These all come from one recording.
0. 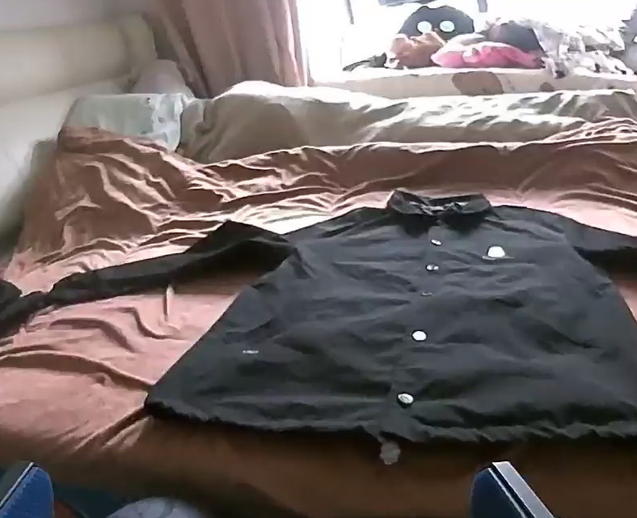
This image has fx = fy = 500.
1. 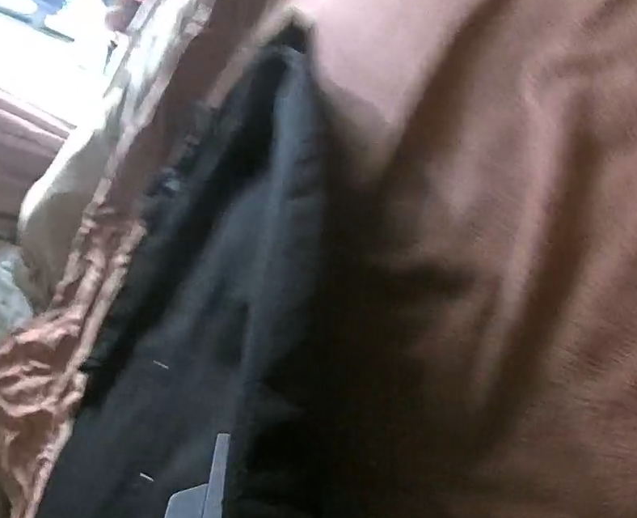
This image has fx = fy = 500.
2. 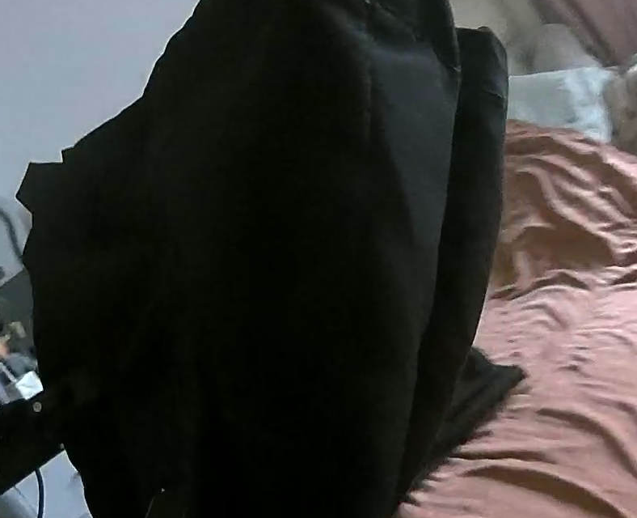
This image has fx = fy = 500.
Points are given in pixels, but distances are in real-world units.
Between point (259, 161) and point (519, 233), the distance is 3.1 ft.
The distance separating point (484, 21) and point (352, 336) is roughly 6.2 ft.
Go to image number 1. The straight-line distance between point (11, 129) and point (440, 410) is 5.9 ft.
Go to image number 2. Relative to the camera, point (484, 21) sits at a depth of 5.4 ft.
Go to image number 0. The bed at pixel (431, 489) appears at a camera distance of 1.1 ft.
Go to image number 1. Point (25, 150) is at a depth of 5.1 ft.
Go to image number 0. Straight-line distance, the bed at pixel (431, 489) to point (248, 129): 4.1 ft.
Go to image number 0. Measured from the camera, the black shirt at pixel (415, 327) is 1.6 ft away.
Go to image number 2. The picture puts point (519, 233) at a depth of 3.1 ft.
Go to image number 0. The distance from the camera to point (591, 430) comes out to 1.1 ft.
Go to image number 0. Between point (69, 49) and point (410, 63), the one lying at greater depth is point (410, 63).
